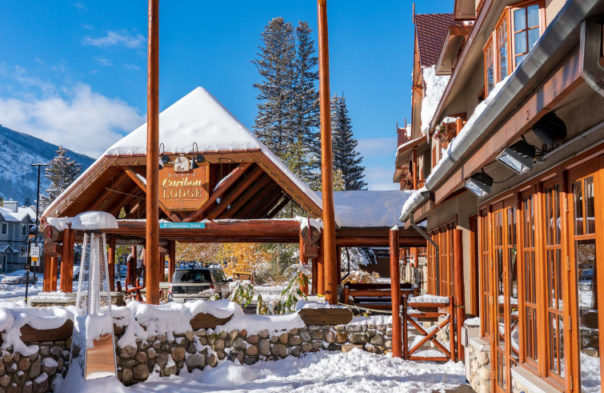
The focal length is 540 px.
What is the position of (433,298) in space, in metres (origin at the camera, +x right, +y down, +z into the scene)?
(2.32, 1.80, 9.64)

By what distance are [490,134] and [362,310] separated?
957 centimetres

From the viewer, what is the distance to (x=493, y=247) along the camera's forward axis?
6.74 meters

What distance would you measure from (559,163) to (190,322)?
21.3ft

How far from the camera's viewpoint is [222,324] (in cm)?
926

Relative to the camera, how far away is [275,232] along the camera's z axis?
15.9 meters

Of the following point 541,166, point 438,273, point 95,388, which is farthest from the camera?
point 438,273

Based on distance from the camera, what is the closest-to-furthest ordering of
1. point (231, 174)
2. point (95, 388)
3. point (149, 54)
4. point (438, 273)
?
point (95, 388)
point (149, 54)
point (438, 273)
point (231, 174)

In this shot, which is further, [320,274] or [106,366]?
[320,274]

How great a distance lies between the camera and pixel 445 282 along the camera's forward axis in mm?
11718

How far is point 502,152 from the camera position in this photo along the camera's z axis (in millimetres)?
4740

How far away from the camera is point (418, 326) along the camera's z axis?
9.45 metres

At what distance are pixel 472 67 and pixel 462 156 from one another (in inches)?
202

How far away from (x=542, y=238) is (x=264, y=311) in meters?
7.79

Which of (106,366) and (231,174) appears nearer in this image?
(106,366)

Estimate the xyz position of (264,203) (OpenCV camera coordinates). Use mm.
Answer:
(-1435, 275, 20774)

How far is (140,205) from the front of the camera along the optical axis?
756 inches

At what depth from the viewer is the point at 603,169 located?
12.2 ft

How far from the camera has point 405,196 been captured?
62.5 ft

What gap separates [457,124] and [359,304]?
621 centimetres

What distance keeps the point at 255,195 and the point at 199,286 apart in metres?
4.03

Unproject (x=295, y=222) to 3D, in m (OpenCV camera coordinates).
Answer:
(-0.18, 0.71, 15.21)

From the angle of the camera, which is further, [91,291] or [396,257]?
[396,257]
